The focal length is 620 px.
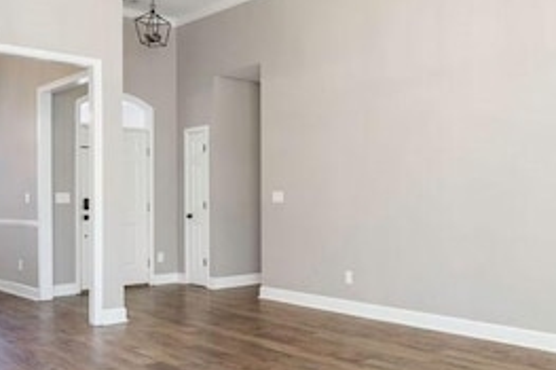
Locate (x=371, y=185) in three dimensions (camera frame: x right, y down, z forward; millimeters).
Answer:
(922, 9, 5976)

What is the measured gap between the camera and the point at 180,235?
28.0 ft

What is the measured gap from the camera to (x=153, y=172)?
331 inches

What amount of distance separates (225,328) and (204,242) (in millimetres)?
2761

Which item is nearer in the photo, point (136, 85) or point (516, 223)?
point (516, 223)

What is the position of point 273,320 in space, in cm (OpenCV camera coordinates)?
(-2, 130, 590)

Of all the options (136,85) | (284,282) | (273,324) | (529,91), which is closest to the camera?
(529,91)

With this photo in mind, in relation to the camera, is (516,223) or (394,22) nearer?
(516,223)

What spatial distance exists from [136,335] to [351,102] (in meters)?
2.98

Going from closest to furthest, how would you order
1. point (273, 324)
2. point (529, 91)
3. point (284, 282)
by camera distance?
point (529, 91) < point (273, 324) < point (284, 282)

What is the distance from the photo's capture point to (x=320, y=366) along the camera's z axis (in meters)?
4.27

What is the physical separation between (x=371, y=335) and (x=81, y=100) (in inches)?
182

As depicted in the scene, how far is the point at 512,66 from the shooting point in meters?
4.82

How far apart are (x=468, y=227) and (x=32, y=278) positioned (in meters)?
5.11

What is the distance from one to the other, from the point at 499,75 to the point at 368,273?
7.34 feet

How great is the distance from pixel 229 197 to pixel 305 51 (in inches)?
92.0

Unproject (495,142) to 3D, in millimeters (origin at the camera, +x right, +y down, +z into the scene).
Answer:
(1782, -338, 4933)

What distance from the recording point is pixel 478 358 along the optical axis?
4.38 metres

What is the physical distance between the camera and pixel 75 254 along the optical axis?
7.74m

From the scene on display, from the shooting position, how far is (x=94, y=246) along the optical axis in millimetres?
5764

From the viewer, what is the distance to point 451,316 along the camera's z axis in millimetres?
5210

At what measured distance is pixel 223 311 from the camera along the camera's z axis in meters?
6.38

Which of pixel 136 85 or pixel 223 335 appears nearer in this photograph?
pixel 223 335
